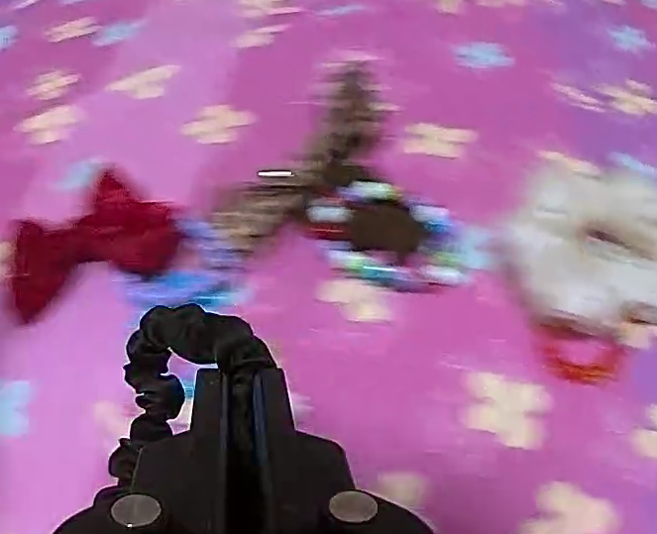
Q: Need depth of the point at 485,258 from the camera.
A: approx. 33.5 centimeters
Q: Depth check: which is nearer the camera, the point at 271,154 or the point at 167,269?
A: the point at 167,269
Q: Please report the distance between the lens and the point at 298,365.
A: approx. 29.6 centimeters
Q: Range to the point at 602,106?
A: approx. 41.7 centimeters
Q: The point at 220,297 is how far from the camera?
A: approx. 32.1 centimeters
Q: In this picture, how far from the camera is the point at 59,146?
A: approx. 40.0 centimeters
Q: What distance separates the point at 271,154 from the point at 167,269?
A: approx. 11.0 centimeters
